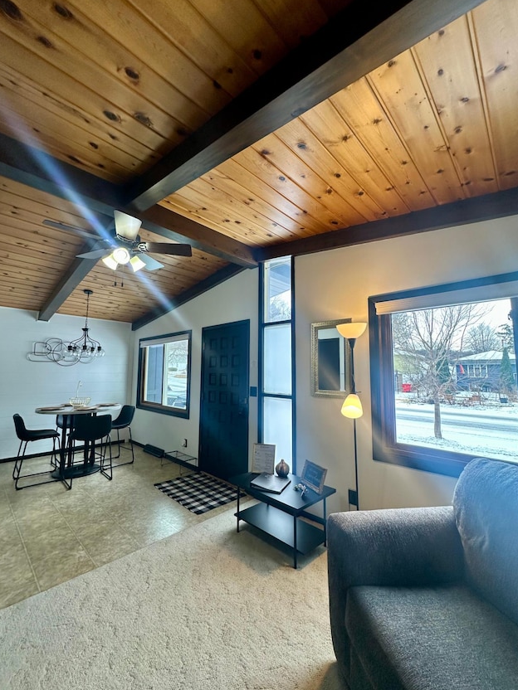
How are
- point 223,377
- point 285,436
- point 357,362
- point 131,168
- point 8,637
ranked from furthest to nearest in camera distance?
point 223,377 > point 285,436 > point 357,362 > point 131,168 > point 8,637

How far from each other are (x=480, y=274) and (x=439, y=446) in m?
1.27

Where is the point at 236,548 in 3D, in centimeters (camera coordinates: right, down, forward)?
(-18, 163, 235)

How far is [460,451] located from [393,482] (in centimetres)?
55

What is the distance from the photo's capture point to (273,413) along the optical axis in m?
3.39

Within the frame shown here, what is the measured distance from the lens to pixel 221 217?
8.99ft

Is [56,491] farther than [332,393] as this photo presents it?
Yes

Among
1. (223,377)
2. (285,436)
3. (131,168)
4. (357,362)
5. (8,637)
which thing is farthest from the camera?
(223,377)

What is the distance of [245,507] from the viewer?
9.94ft

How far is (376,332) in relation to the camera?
2.52 m

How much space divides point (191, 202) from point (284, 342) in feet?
5.56

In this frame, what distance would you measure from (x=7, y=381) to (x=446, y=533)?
5773 millimetres

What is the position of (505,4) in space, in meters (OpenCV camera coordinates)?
(0.87, -1.21, 1.05)

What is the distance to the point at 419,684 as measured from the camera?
0.85 metres

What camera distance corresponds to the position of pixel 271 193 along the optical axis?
7.43 ft

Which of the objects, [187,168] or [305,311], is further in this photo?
[305,311]

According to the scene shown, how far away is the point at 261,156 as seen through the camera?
1861 mm

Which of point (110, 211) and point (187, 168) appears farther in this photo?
point (110, 211)

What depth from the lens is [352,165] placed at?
1856mm

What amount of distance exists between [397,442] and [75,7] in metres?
3.03

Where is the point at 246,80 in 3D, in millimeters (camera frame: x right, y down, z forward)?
(-61, -1251, 1401)

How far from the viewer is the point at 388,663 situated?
95cm

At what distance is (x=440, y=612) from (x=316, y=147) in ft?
7.56
